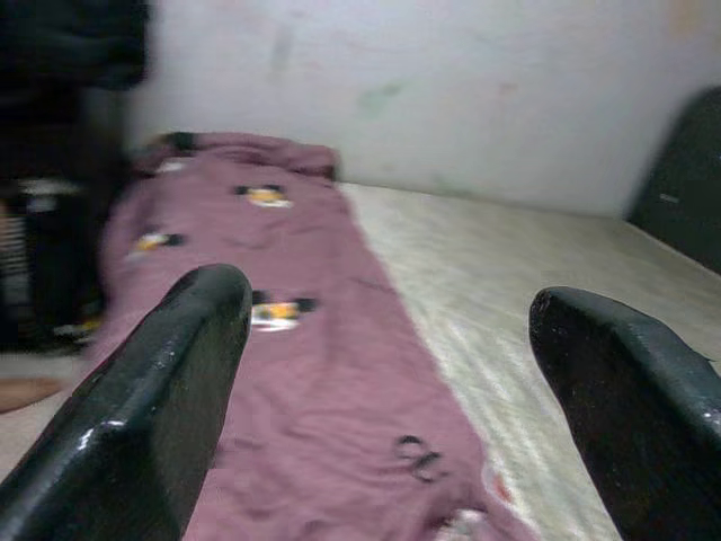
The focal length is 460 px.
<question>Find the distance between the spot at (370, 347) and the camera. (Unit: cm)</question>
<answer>The depth is 73.6 cm.</answer>
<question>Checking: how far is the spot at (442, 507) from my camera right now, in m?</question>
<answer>Somewhere near 0.476 m.</answer>
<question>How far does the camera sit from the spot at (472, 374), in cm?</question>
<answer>Approximately 78.2 cm.</answer>
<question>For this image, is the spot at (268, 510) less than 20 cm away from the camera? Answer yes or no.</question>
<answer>no</answer>
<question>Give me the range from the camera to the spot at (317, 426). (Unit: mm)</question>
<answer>Depth: 584 mm.</answer>
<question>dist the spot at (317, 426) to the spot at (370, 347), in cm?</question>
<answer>About 18.3 cm, straight-line.</answer>
